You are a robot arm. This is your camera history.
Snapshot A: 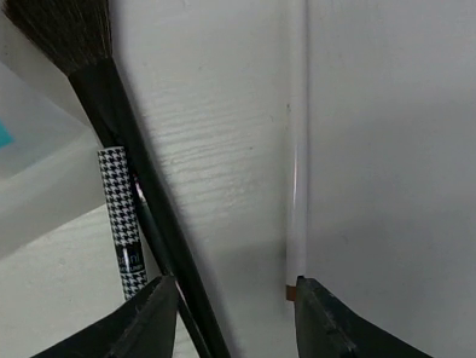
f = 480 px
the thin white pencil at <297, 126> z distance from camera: 0.18 m.
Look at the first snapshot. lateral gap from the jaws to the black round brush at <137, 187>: Left: 0.04 m.
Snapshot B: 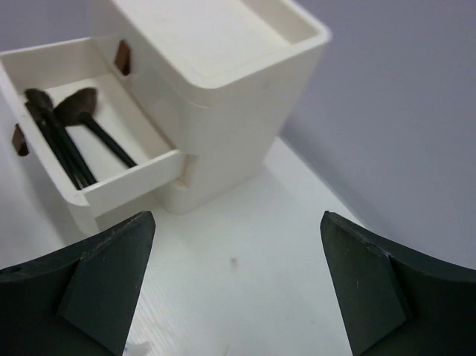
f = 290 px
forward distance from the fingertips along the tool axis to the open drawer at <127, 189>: 0.12 m.
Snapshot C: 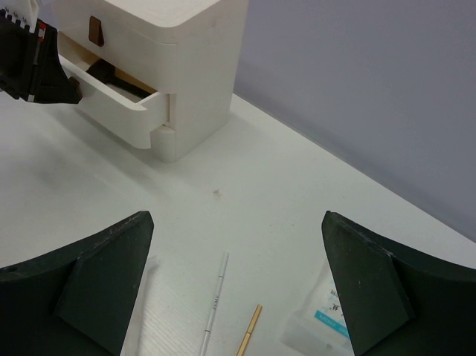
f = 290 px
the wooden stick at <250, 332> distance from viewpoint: 0.37 m.
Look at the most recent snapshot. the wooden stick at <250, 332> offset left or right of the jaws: Right: 0.02 m.
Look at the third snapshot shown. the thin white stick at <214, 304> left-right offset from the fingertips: Left: 0.03 m.
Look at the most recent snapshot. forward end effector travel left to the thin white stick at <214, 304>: 0.05 m.
